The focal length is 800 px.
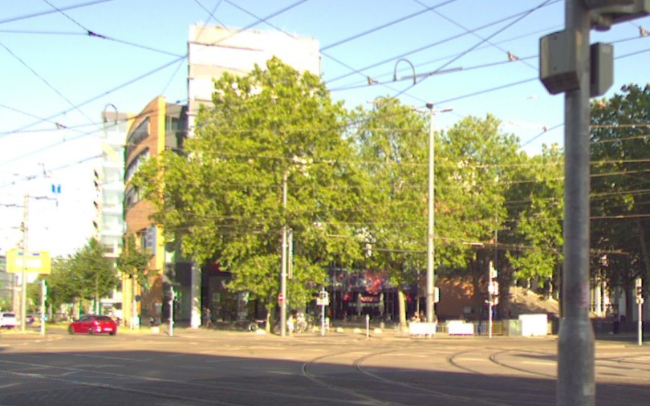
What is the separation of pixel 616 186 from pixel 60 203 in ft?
133

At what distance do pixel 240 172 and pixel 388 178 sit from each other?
50.9 feet

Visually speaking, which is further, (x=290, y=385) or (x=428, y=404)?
(x=290, y=385)

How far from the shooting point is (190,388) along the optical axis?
53.1 feet

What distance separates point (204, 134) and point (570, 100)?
64.7 meters

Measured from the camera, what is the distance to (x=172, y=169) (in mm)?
63654

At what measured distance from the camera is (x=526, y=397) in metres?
13.5

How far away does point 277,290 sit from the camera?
60.8m

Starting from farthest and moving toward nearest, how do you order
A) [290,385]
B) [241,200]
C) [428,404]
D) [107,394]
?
1. [241,200]
2. [290,385]
3. [107,394]
4. [428,404]

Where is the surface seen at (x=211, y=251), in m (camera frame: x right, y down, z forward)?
(-9.12, 4.03, 69.14)

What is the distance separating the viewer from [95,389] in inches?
630

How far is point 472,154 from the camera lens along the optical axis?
74.8 m

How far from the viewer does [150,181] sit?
65113 millimetres

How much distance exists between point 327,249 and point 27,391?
158 ft

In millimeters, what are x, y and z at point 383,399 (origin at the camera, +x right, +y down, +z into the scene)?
(981, 3258, 13507)

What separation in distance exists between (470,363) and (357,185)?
121 feet

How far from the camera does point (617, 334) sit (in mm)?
57857

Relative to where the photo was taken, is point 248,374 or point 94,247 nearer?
point 248,374

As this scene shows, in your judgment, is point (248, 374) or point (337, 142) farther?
point (337, 142)

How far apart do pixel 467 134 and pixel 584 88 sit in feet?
240

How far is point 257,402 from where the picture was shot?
13011mm

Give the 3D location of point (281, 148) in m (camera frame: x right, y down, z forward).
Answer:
(-2.93, -3.76, 60.35)

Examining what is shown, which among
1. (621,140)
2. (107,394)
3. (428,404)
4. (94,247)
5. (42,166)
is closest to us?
(428,404)
